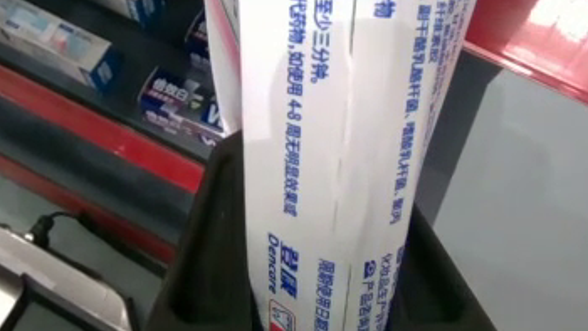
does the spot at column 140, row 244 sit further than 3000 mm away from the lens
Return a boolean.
false
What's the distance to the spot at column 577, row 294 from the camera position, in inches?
approximately 44.1 in
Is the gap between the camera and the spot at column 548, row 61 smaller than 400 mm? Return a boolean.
true
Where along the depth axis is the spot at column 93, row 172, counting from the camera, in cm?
approximately 111.6 cm
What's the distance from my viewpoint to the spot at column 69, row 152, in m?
approximately 1.111 m
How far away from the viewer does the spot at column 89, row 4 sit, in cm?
approximately 63.9 cm
